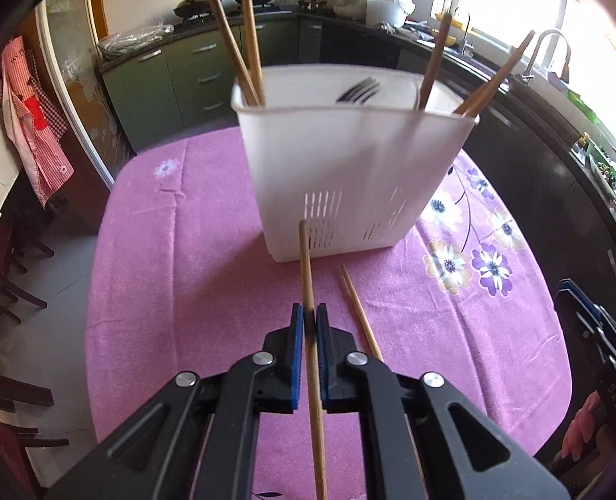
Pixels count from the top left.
Prompt: Which has the larger depth value, the point at 229,117 or the white holder at 350,170?
Response: the point at 229,117

Prompt: Which has the larger depth value, the point at 207,131 or the chopstick at 308,277?
Response: the point at 207,131

Prompt: Which has the larger depth value, the point at 381,218 or the point at 133,120?
Response: the point at 133,120

Prompt: Which has the larger depth value, the point at 144,200 or the point at 270,51?
Response: the point at 270,51

